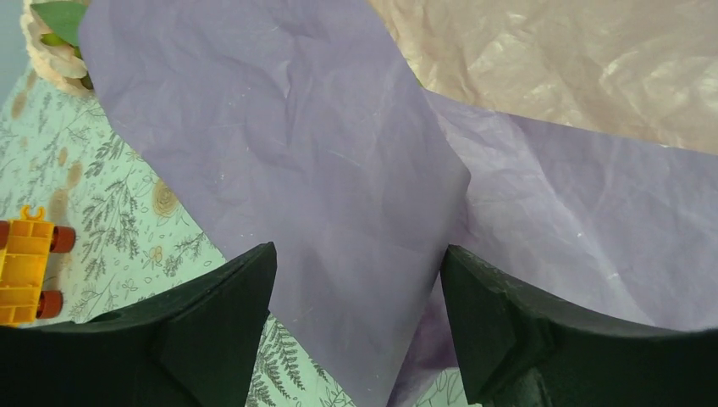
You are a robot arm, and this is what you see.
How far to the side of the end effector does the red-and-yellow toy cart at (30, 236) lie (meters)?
left 0.310 meters
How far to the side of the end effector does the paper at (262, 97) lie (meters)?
left 0.054 meters
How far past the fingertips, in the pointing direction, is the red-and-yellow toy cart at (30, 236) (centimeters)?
11.6 centimeters
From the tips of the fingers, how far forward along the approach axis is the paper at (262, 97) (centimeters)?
10.1 centimeters
